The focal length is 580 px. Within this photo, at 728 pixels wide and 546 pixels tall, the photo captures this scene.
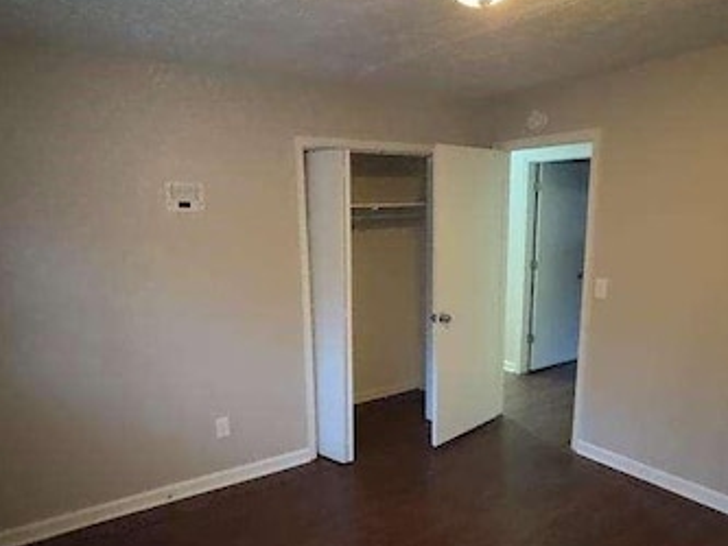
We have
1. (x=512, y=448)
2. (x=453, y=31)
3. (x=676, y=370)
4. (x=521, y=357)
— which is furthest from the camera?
(x=521, y=357)

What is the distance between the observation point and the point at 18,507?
2629mm

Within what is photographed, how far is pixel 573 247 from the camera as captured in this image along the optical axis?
17.7 ft

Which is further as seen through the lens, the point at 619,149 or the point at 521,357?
the point at 521,357

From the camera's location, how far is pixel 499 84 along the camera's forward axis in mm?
3489

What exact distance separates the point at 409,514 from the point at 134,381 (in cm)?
154

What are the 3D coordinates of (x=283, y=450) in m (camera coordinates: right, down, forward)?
(-0.48, 1.09, 3.38)

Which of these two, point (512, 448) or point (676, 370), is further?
point (512, 448)

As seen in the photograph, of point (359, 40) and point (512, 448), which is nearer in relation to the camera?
point (359, 40)

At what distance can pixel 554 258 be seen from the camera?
5268 mm

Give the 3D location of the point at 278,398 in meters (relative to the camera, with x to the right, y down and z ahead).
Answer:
(-0.49, 0.76, 3.35)

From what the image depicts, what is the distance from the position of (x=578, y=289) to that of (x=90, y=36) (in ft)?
14.7

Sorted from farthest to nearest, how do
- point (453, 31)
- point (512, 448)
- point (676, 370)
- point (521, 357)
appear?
point (521, 357), point (512, 448), point (676, 370), point (453, 31)

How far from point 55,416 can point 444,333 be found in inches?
85.4

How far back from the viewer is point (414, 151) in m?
3.69

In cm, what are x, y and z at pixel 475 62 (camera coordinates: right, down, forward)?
(56, -102, 296)

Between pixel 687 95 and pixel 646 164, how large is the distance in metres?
0.37

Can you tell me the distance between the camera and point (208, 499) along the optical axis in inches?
119

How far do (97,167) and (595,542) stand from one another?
2.86 meters

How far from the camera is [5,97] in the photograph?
2.55 meters

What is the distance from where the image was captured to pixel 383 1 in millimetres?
2095

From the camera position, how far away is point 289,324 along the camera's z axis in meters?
3.34

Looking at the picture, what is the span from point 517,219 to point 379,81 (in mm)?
2263
